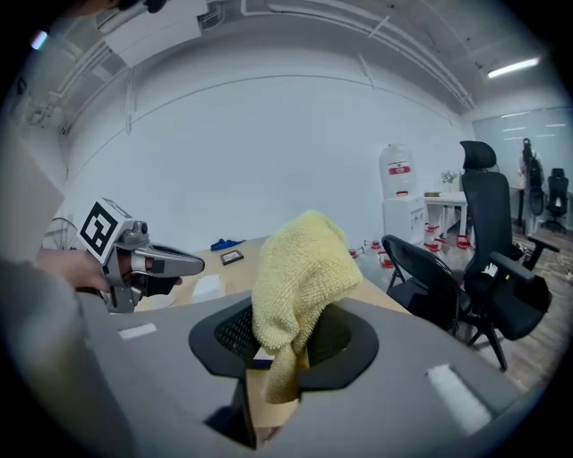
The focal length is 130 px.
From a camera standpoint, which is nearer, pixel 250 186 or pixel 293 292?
pixel 293 292

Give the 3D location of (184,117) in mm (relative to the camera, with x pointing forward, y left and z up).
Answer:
(768, 819, 877)

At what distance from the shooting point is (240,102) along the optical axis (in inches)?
32.58

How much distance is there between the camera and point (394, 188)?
1020 mm

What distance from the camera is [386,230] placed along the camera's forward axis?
117.2cm

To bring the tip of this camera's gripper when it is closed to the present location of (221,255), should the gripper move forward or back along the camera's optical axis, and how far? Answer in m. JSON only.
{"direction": "forward", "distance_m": 0.665}

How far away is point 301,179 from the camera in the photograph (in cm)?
101.6

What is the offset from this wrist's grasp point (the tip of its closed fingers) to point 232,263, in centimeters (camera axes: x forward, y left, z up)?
(54.4, 26.6, -14.1)

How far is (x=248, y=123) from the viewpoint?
0.877 meters

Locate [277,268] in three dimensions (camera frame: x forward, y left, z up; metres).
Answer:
(0.080, 0.005, -0.026)

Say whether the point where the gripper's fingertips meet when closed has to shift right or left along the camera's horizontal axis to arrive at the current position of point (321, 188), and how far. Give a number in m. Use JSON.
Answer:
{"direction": "right", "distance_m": 0.297}

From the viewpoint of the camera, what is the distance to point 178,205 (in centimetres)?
89.5

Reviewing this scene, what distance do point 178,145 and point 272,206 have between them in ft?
2.999

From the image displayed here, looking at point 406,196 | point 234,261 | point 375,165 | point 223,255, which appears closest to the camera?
point 234,261

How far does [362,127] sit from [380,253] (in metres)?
1.138

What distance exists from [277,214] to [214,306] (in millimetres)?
972

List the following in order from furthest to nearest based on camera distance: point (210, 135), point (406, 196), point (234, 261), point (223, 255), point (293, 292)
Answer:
point (406, 196) > point (210, 135) > point (223, 255) > point (234, 261) > point (293, 292)

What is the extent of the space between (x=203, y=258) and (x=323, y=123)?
1.385 metres

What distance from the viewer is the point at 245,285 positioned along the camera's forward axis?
17.40 inches

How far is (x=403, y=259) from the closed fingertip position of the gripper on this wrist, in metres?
0.642

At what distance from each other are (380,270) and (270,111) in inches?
56.35

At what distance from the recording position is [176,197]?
34.70 inches

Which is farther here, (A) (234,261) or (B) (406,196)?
(B) (406,196)

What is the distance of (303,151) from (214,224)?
35.21 inches

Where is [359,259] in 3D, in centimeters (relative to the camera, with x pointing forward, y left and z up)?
(95.2, -56.6, -26.5)

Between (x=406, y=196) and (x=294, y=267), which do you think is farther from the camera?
(x=406, y=196)

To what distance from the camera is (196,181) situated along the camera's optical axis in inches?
35.07
